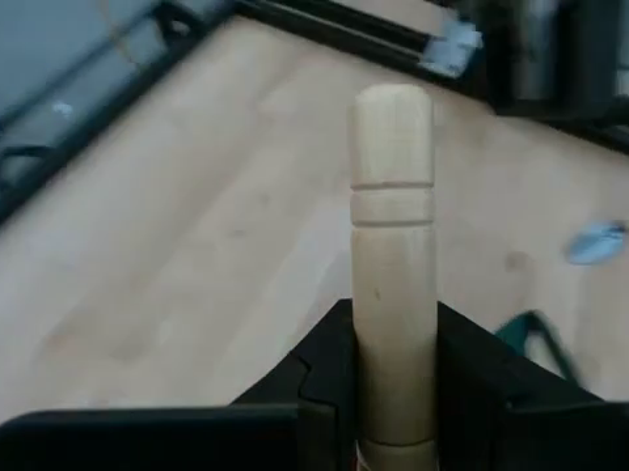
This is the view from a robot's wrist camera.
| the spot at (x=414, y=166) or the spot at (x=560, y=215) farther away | The spot at (x=560, y=215) |
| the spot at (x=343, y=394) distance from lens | 6.3 centimetres |
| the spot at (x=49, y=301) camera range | 39.0 centimetres |
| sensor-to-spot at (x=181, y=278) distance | 40.6 centimetres |
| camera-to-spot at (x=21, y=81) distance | 176.5 centimetres |
